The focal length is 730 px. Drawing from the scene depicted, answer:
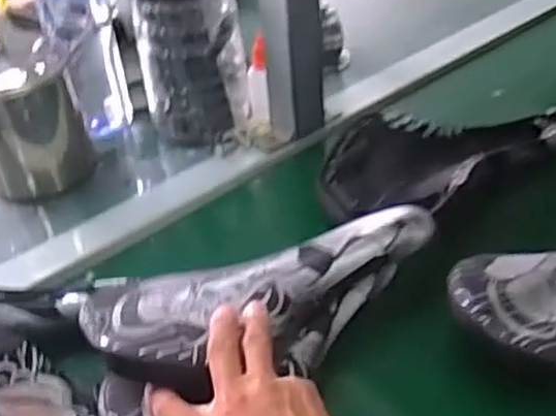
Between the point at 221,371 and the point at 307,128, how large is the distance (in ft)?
1.198

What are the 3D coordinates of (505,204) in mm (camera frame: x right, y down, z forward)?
(223, -2, 723)

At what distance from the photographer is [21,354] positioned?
1.207 ft

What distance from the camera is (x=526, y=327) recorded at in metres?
0.448

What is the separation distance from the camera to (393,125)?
0.670m

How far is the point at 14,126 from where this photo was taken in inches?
25.44

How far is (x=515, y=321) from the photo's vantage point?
45.3 centimetres

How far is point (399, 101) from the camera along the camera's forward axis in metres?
0.831

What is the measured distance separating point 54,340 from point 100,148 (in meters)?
0.265

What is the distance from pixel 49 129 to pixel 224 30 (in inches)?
7.39

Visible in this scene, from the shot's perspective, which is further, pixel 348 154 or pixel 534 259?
pixel 348 154

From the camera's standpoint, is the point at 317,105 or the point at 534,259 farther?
the point at 317,105

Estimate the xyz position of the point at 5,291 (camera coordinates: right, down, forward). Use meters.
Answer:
(-0.208, 0.064, 0.551)

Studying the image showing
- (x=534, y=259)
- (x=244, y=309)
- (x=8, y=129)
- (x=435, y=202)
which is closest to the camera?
(x=244, y=309)

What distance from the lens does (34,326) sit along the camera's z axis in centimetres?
51.4

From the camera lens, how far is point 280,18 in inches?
25.38

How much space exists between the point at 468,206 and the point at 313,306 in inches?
11.58

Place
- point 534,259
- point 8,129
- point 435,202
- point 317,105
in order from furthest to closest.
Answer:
point 317,105 → point 8,129 → point 435,202 → point 534,259

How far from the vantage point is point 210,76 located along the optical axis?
704mm

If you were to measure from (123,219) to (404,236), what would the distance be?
1.109 feet

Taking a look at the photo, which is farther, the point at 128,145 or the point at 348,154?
the point at 128,145

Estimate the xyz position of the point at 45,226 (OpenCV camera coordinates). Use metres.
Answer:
(-0.227, 0.019, 0.712)

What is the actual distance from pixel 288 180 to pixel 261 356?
0.440m
